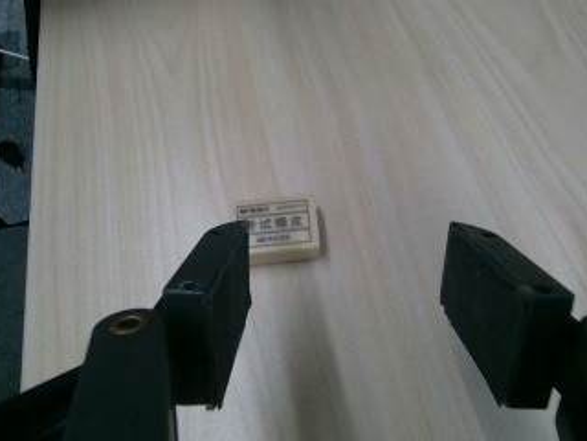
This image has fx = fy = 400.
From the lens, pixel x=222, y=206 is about 16.8 centimeters away.
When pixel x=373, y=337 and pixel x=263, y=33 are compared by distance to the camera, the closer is pixel x=373, y=337.
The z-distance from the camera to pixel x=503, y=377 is 7.3 centimeters.
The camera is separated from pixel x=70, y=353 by 14.7 centimeters.
